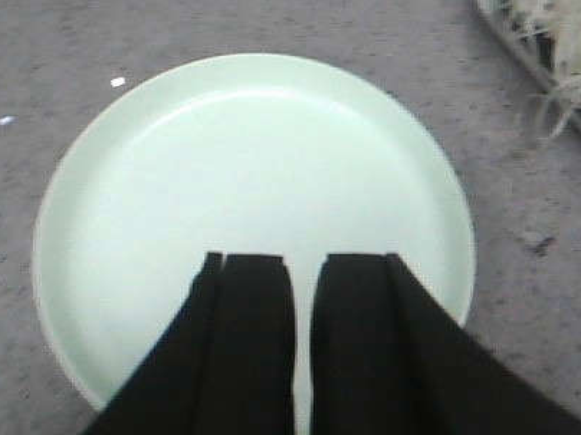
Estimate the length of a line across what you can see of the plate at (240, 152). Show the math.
Physical span ≈ 17.9 cm
Edges: (81, 392), (406, 109)
Span in the image = sqrt((406 - 81)^2 + (392 - 109)^2) = 431 px
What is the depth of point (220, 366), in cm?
8.5
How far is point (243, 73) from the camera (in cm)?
34.2
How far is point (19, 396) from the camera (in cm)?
28.8
